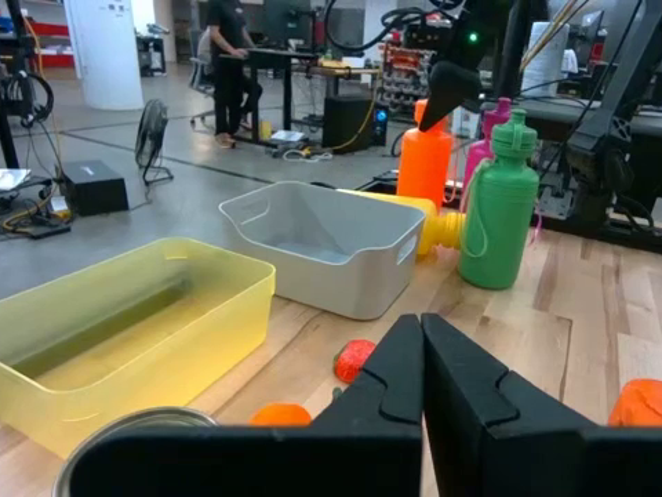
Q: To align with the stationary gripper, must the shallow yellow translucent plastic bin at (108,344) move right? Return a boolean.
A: true
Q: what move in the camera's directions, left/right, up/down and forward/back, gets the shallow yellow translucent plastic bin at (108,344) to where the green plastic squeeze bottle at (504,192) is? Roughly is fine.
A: right by 352 mm, up by 138 mm, forward by 106 mm
